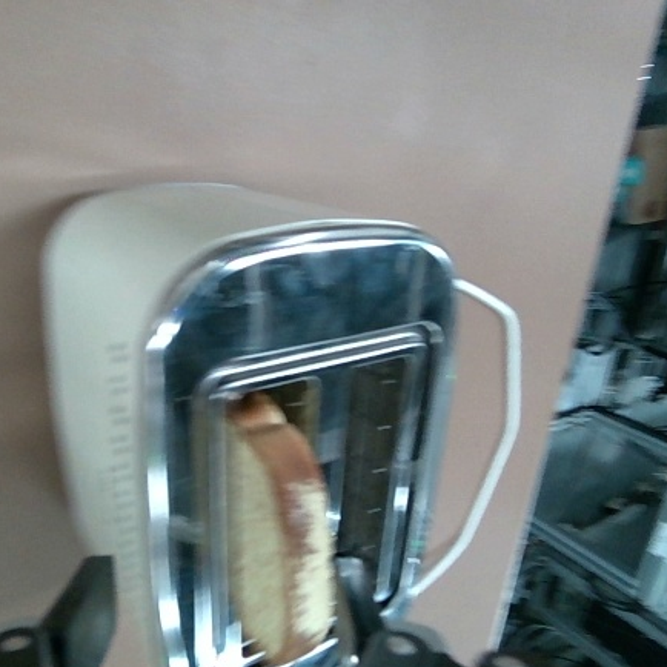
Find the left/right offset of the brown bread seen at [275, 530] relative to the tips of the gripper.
right 0.6 in
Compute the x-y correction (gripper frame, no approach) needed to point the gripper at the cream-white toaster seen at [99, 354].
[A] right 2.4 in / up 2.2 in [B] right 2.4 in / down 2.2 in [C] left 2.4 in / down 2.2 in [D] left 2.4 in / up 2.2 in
[D] left 2.4 in / up 2.2 in
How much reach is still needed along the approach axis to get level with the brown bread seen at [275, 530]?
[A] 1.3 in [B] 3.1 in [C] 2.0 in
[C] 2.0 in
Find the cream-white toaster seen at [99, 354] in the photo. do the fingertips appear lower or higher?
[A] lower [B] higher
[A] lower
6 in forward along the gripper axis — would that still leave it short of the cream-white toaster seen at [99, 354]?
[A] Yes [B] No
[B] No
